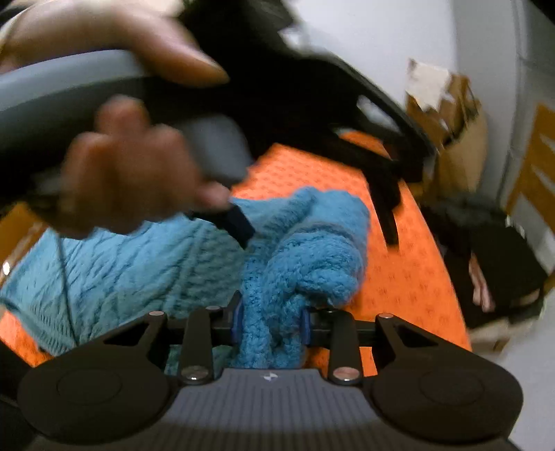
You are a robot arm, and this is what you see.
Distance between point (452, 68) and the blue knitted sweater at (194, 264) please
a. 83 inches
b. 121 inches
c. 57 inches

c

Please determine how far apart point (80, 307) and point (156, 289) are.
a. 15 inches
b. 8 inches
c. 27 inches
d. 4 inches

d

Can you tell me whether point (164, 121) or the blue knitted sweater at (194, 264) is closer to the camera?
a. point (164, 121)
b. the blue knitted sweater at (194, 264)

a

Give the depth of point (158, 265) relative to the camera.
a. 6 inches
b. 10 inches

b

